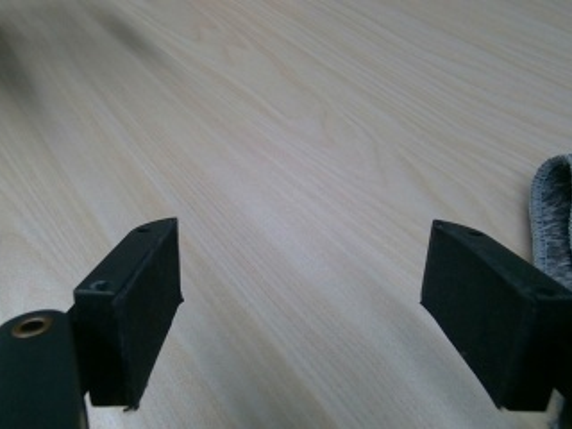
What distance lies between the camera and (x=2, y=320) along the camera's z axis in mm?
145

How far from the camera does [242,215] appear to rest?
0.186m

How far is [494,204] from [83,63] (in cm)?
27.2

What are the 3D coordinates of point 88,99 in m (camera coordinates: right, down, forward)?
(-0.124, -0.072, 0.236)

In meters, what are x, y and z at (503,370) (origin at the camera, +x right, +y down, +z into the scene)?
(0.041, 0.029, 0.075)

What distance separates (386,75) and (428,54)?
0.155 feet

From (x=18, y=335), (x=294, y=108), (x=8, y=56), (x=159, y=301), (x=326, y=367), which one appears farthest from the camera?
(x=8, y=56)

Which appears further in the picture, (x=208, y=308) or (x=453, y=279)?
(x=208, y=308)

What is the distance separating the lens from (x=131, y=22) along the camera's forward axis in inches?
11.83

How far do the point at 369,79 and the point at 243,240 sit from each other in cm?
15.6

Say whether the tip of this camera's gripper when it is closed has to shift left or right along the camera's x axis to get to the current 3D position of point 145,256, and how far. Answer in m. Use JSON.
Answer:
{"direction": "left", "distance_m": 0.031}

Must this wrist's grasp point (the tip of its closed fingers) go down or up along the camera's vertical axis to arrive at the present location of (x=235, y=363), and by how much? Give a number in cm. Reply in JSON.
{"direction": "down", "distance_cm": 4.9}

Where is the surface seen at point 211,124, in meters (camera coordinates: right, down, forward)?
(-0.044, -0.053, 0.228)

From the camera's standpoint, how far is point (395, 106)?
0.248 m

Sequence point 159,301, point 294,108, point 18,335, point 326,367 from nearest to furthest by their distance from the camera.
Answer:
point 18,335
point 159,301
point 326,367
point 294,108

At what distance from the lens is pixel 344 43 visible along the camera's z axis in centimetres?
29.5

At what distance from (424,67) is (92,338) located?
0.281 metres

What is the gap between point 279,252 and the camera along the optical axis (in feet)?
0.572

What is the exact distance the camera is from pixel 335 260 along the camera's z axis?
0.174m

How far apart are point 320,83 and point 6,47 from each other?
22.9 centimetres

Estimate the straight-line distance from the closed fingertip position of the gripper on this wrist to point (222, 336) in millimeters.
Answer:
60

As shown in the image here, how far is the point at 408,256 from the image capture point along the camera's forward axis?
177 mm

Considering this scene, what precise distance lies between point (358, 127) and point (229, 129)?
76mm

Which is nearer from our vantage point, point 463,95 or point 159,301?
point 159,301

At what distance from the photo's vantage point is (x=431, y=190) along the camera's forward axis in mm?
204

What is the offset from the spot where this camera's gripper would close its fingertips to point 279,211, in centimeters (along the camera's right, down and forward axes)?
(-0.6, -0.8, 7.6)

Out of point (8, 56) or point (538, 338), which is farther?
point (8, 56)
